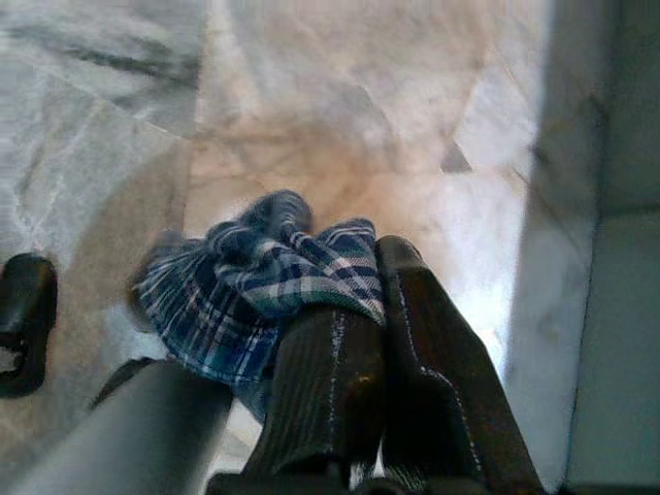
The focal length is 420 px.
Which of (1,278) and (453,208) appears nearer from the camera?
(1,278)

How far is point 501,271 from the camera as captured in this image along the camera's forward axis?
74.9cm

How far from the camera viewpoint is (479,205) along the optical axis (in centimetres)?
73.4

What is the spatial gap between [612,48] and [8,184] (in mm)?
1046

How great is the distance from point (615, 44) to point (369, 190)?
555 millimetres

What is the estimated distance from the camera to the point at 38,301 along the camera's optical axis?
22.12 inches

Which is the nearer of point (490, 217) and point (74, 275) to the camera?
point (74, 275)

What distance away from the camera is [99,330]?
0.600m

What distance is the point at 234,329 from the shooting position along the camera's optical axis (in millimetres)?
103

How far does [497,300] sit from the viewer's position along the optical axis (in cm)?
74.9

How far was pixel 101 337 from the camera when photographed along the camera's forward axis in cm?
60.1

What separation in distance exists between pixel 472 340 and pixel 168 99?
0.658 meters

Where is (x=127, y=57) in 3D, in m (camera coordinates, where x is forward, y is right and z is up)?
(0.610, -0.298, 0.274)

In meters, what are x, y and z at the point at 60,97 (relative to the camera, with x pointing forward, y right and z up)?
(0.592, -0.385, 0.208)

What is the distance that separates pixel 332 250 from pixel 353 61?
0.672 m

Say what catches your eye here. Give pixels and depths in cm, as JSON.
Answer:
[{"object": "bunched blue plaid cloth", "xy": [246, 284], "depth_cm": 8.8}]

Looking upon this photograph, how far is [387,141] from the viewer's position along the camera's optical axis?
2.278 feet
